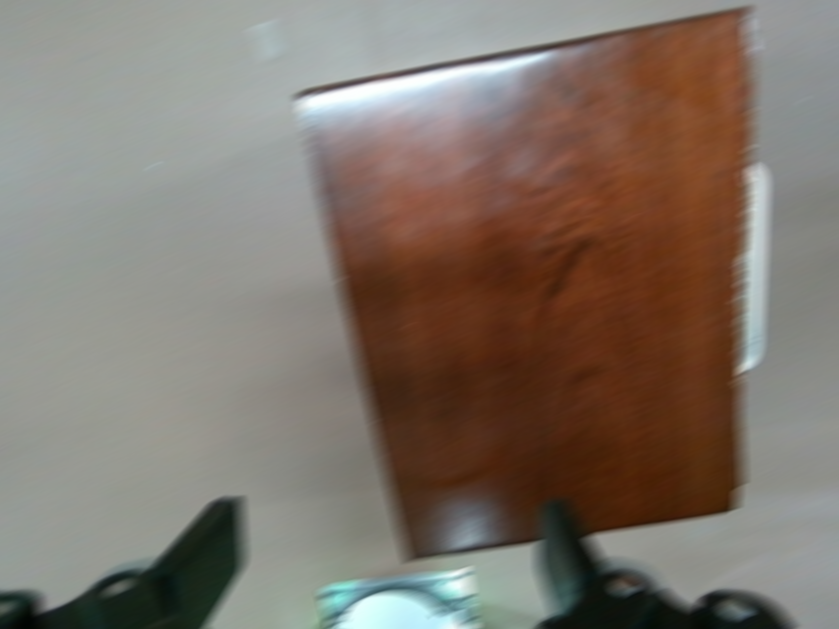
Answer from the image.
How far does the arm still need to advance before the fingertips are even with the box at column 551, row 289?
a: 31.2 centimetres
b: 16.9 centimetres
b

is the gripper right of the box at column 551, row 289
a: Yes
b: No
b

